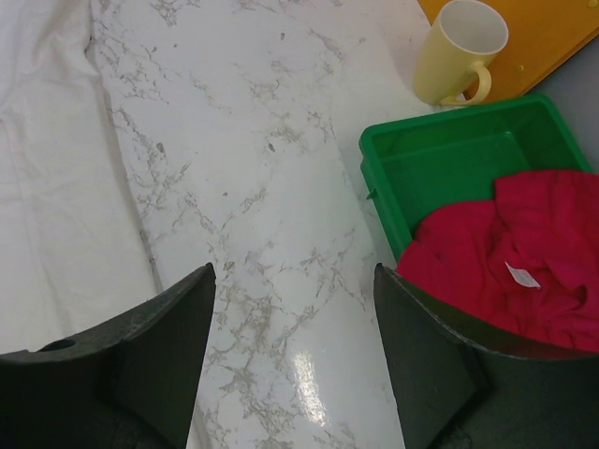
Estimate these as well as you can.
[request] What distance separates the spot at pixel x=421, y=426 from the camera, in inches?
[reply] It's about 3.7 in away.
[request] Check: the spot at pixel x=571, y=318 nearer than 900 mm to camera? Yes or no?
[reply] Yes.
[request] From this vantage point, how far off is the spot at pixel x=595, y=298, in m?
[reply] Around 0.350 m.
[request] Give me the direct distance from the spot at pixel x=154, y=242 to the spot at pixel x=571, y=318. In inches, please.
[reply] I get 16.6 in.
